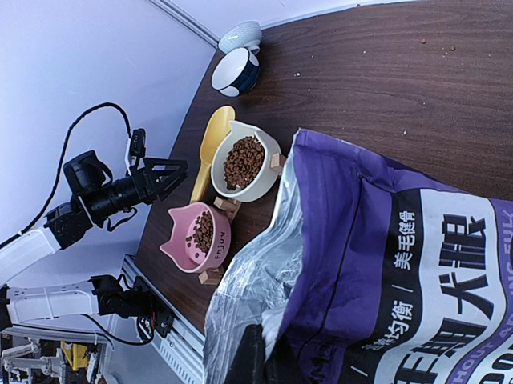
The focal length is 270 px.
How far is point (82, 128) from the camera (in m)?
0.583
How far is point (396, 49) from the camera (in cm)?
36.7
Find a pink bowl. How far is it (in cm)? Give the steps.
Position in the image: (184, 216)
Opposite edges: (188, 272), (204, 204)
Apparent span = sqrt((204 - 188)^2 + (272 - 204)^2) = 70 px
Actual span: about 12.7 cm
Depth = focal length * actual span / apparent span = 270 * 12.7 / 70 = 49.0 cm
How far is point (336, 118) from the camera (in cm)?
40.9
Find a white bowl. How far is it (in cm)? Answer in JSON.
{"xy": [244, 35], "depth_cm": 54.2}
